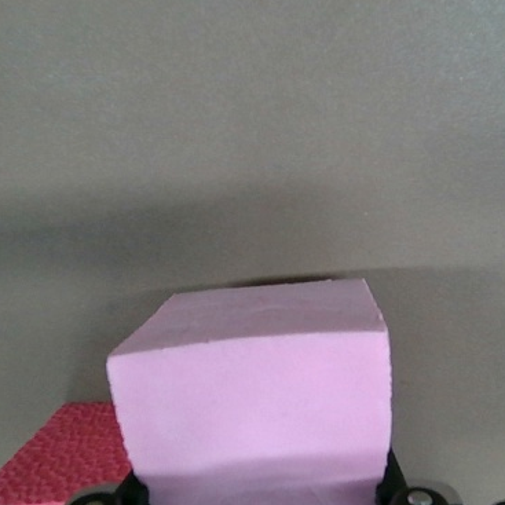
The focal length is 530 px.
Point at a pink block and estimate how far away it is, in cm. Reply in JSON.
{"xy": [251, 391], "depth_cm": 11.7}
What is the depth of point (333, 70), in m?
0.18
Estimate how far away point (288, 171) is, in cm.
18.4
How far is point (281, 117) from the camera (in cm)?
18.0
